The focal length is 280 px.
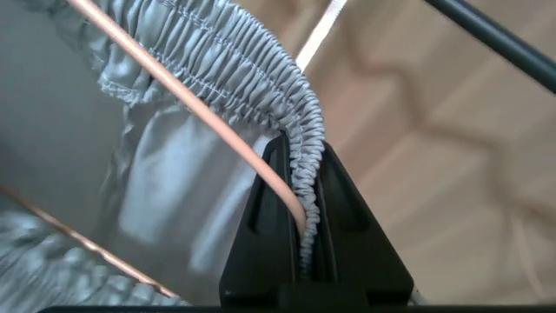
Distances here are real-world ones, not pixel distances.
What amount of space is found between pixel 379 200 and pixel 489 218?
20.1 centimetres

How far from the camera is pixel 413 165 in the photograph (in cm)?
55.5

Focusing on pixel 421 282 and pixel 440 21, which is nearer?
pixel 440 21

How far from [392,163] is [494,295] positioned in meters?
0.326

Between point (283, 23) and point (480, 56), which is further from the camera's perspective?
point (283, 23)

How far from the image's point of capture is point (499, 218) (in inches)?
19.44

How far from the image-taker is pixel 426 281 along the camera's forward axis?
2.078 ft

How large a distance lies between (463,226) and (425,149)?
0.168 metres

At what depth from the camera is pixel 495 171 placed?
1.540ft

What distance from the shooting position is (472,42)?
1.389 feet

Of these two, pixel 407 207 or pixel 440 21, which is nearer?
pixel 440 21

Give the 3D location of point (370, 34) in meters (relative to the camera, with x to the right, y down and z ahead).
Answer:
(0.169, -0.218, 0.500)

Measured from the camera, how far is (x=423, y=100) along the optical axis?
1.623ft

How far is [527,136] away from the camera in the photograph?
1.404ft

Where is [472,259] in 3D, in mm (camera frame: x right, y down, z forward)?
(389, 203, 552)

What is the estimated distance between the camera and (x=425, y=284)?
0.639 m

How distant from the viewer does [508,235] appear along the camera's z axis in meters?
0.497

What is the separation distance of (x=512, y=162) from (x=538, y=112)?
0.084m

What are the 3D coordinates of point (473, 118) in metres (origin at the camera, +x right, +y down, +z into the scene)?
(0.326, -0.063, 0.461)

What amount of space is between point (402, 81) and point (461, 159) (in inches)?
6.82

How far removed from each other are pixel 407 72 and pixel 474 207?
10.85 inches
